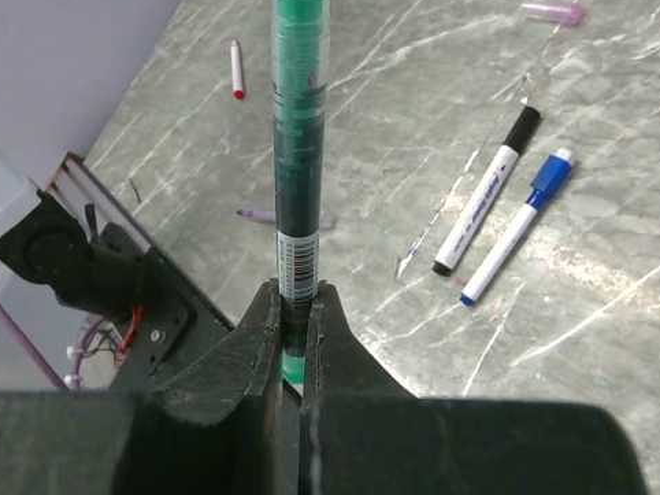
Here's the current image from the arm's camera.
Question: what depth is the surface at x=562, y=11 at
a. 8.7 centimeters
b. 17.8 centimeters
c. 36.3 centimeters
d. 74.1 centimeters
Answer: c

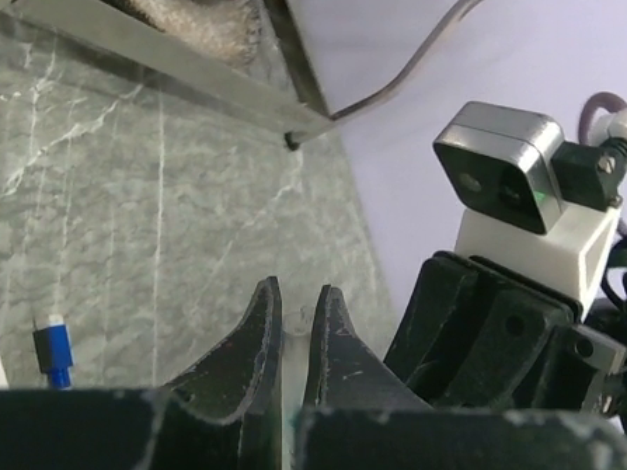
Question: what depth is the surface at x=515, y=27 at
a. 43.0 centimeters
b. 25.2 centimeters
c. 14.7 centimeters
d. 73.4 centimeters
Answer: d

